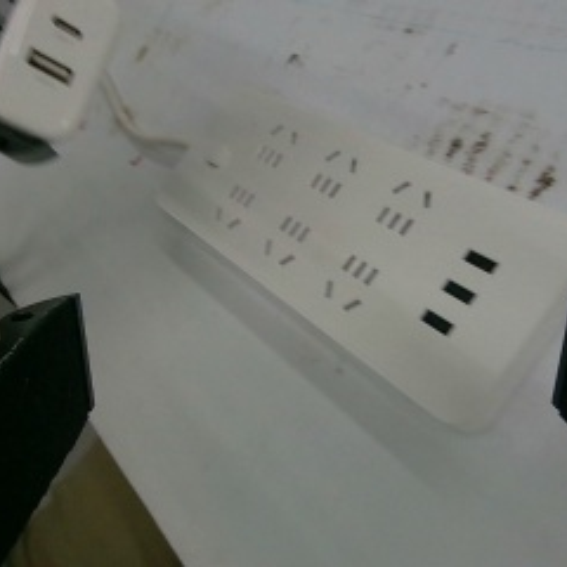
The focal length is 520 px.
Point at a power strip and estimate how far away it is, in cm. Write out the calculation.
Location: (428, 265)
Opposite edges: (313, 323), (431, 163)
Apparent size = sqrt((431 - 313)**2 + (323 - 163)**2) = 199 px
True size ~ 8.4 cm
Depth = focal length * true size / apparent size = 520 * 8.4 / 199 = 21.9 cm
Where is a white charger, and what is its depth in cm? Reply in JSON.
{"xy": [46, 67], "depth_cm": 14.7}
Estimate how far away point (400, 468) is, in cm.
20.9
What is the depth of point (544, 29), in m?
0.24
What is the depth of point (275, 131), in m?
0.27
